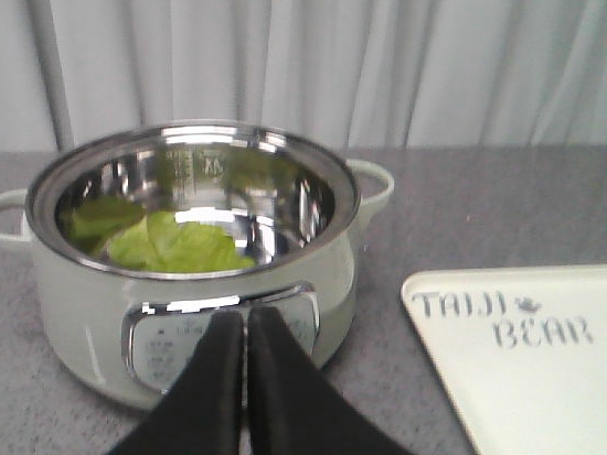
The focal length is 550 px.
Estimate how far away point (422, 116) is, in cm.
77.2
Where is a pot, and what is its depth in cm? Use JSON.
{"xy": [125, 327], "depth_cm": 31.8}
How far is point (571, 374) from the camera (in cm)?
41.0
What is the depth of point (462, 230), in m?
0.59
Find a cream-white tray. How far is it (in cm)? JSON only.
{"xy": [514, 336], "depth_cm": 44.5}
